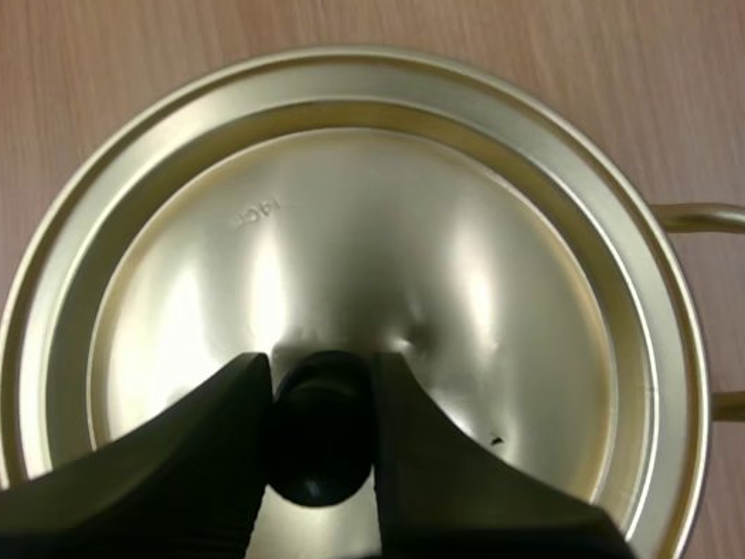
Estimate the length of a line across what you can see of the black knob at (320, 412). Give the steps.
True size: about 3.4 cm
Endpoints: (320, 353), (320, 507)
Size in pixels = 507 - 353 = 154 px
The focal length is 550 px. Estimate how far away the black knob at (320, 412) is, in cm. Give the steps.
Distance = focal length * true size / size in pixels = 550 * 3.4 / 154 = 12.1 cm
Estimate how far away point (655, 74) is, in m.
0.222
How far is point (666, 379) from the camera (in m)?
0.130
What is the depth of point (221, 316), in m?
0.145
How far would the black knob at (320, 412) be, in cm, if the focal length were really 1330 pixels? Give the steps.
Distance = focal length * true size / size in pixels = 1330 * 3.4 / 154 = 29.4 cm
